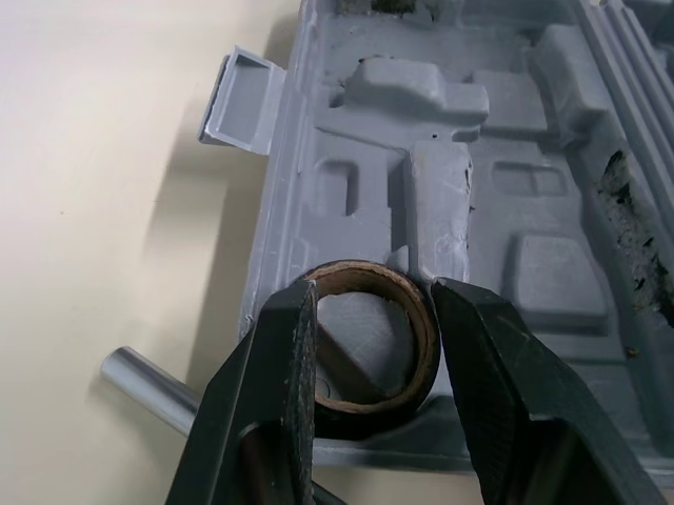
Depth reading at the brown tape roll seen at (x=363, y=352) in mm?
Approx. 98 millimetres
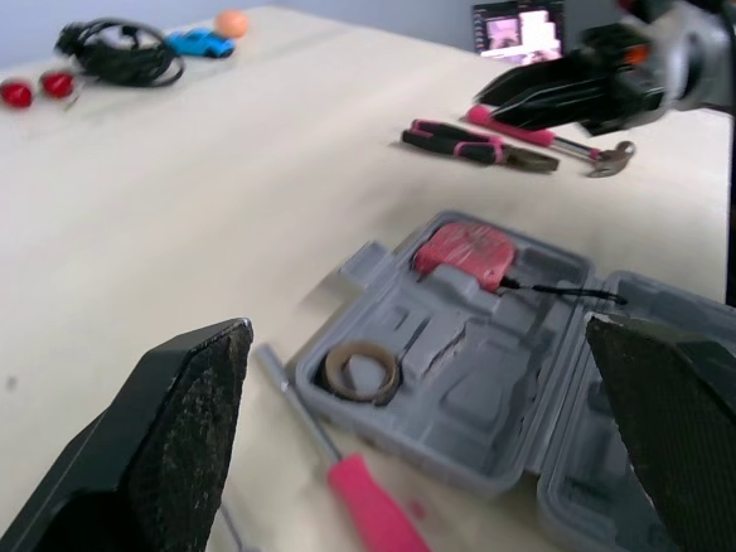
Depth reading at the pliers seen at (x=474, y=146) in mm?
Approx. 462 millimetres
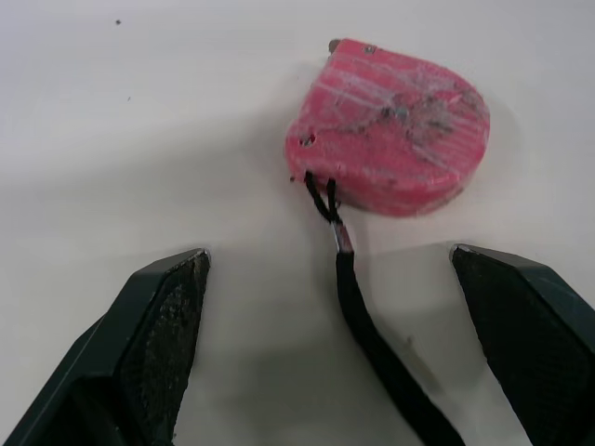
Depth reading at point (x=163, y=321) in mm?
Approx. 71 millimetres
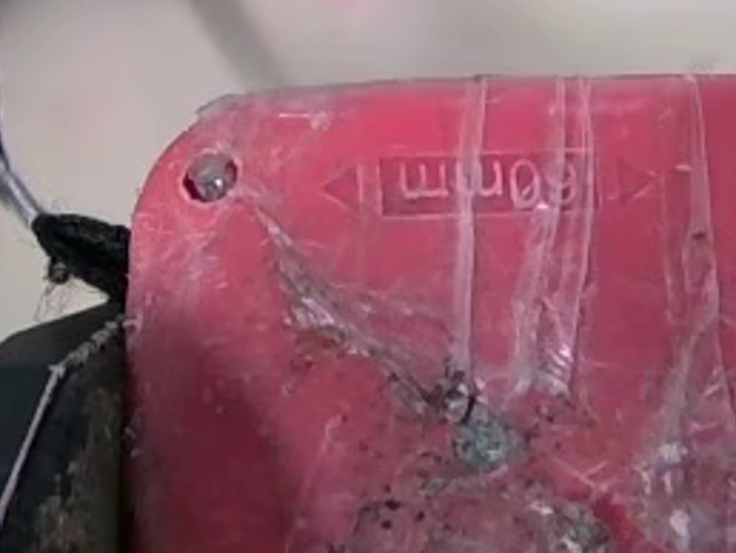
Depth reading at point (x=708, y=132) in mm?
Approx. 87 millimetres
